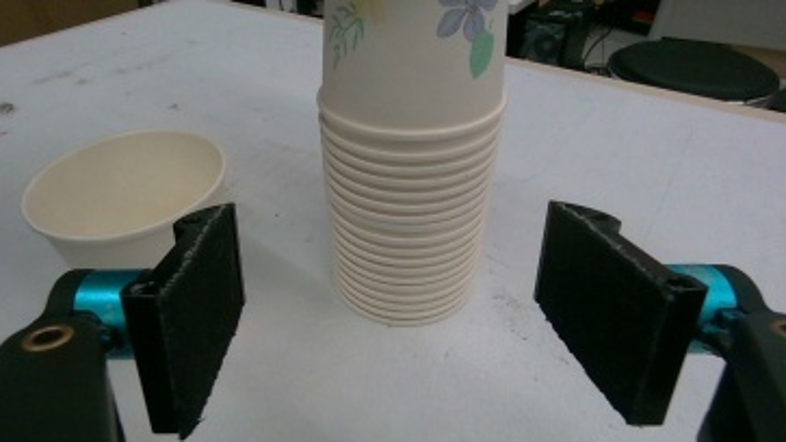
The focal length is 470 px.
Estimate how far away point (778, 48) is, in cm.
141.9
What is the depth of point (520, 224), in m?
0.269
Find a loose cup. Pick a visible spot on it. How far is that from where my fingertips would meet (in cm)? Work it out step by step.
Where the fingertips would meet: at (389, 286), depth ≈ 11.2 cm
Loose cup: at (124, 204), depth ≈ 20.5 cm
Ahead = object depth - fingertip depth = 20.5 - 11.2 = 9.3 cm
Right of the fingertips ≈ -10.9 cm
Down from the fingertips ≈ -3.0 cm
Distance = √(ahead² + right² + down²) = √(9.3² + (-10.9)² + (-3.0)²) = 14.6 cm
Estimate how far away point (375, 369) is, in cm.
20.0
